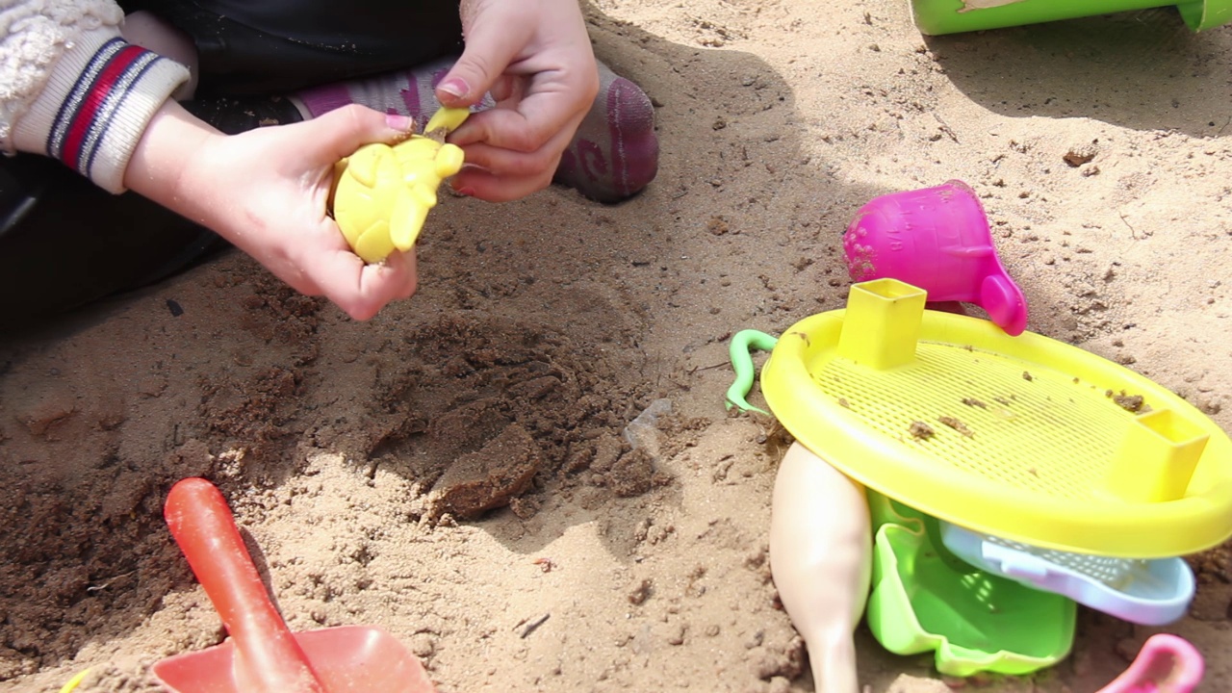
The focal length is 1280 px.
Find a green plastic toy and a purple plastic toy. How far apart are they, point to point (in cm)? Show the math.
Green plastic toy: pixel (958, 602), depth: about 47.5 cm
Purple plastic toy: pixel (936, 250), depth: about 59.0 cm
Difference in the image plane: about 14.1 cm
Depth difference = 59.0 - 47.5 = 11.5 cm
Distance = sqrt(difference in the image plane^2 + depth difference^2) = sqrt(14.1^2 + 11.5^2) = 18.2 cm
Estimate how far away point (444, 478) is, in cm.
54.3
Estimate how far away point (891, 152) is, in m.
0.759
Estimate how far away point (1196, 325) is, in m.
0.607
